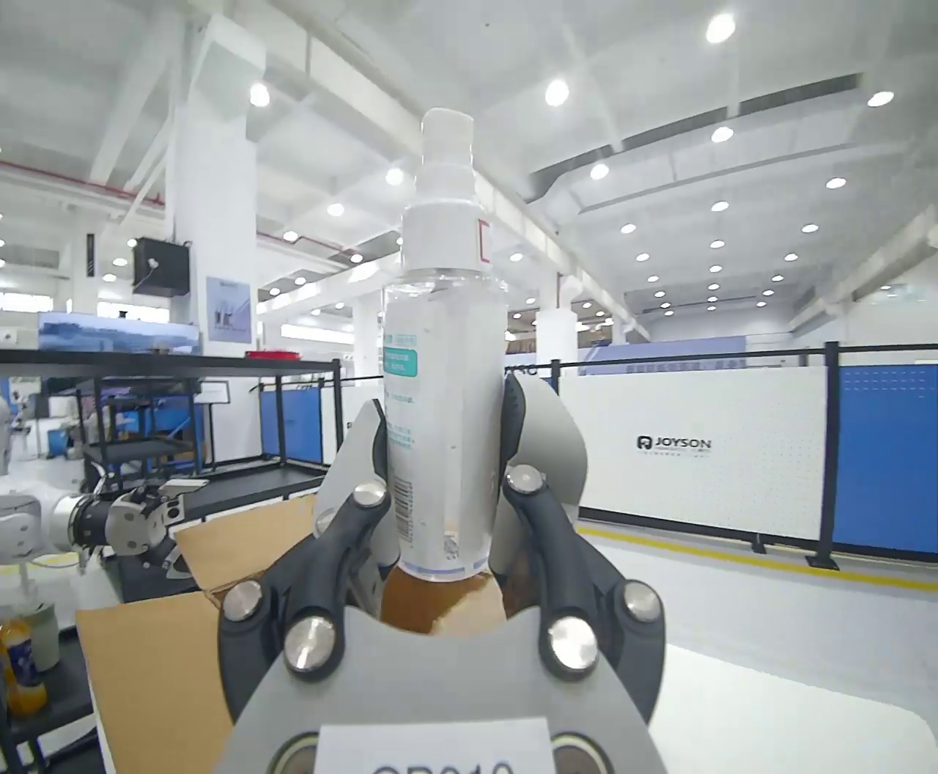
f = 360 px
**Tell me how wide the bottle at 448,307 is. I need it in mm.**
35 mm

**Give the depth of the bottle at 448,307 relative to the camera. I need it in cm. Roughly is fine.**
9 cm

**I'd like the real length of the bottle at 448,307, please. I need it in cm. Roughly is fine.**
14 cm

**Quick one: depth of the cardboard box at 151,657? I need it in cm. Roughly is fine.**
29 cm

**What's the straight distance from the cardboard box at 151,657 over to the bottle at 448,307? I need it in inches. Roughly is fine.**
16 in

